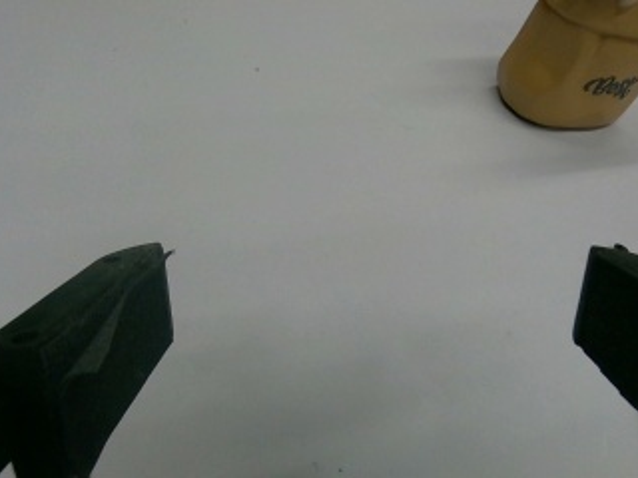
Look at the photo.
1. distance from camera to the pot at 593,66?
22.9cm
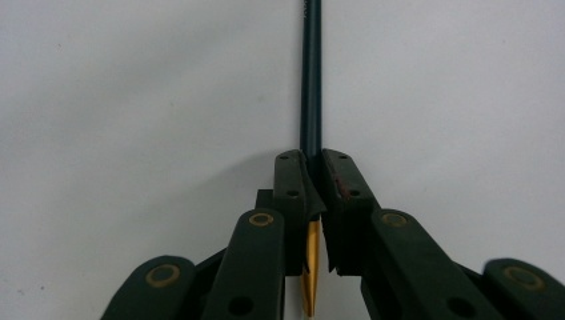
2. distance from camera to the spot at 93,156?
10.4cm
